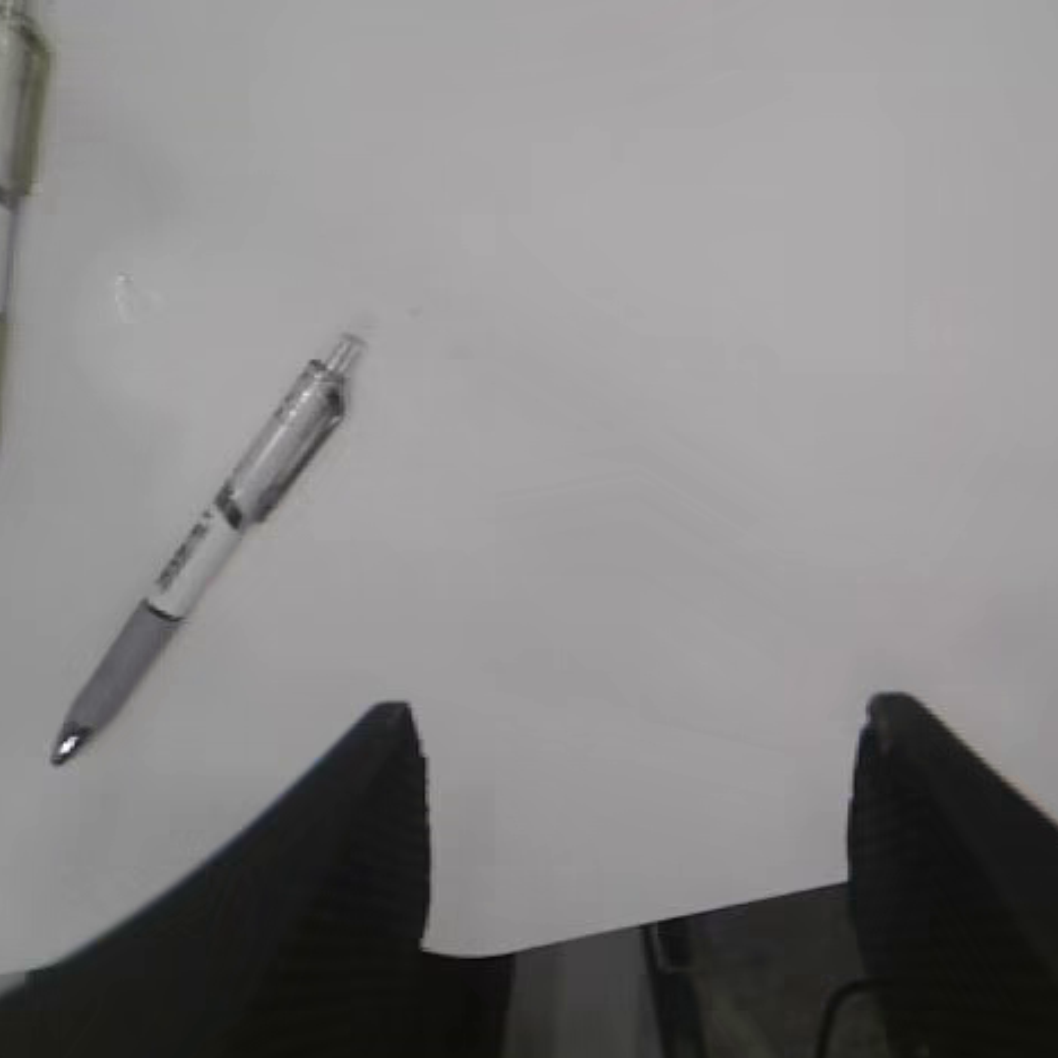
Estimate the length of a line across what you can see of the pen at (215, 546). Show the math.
Physical size: about 14.9 cm
Edges: (60, 766), (360, 341)
Size in pixels = sqrt((360 - 60)^2 + (766 - 341)^2) = 520 px
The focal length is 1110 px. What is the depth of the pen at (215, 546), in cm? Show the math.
Depth = focal length * physical size / size in pixels = 1110 * 14.9 / 520 = 31.8 cm
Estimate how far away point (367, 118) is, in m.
0.319
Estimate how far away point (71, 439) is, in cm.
32.1
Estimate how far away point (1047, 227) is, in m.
0.330
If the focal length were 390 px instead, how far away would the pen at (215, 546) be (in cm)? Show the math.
Depth = focal length * physical size / size in pixels = 390 * 14.9 / 520 = 11.2 cm
